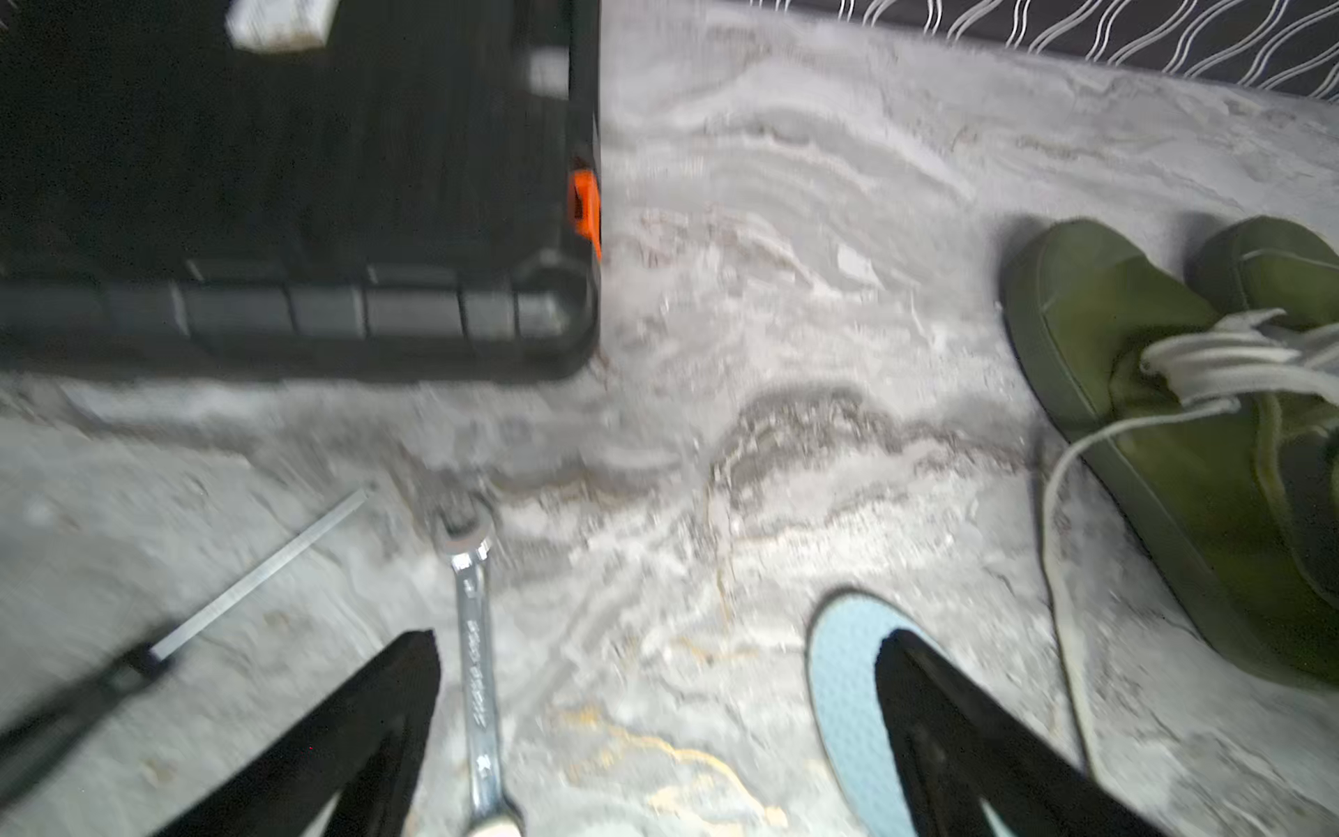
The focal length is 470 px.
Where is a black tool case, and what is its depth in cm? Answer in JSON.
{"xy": [290, 180], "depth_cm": 20.2}
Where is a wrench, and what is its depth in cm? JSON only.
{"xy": [474, 630], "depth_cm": 22.4}
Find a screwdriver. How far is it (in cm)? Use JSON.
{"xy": [254, 588], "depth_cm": 21.9}
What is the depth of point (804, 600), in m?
0.246
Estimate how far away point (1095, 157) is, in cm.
37.5
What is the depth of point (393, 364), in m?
0.206
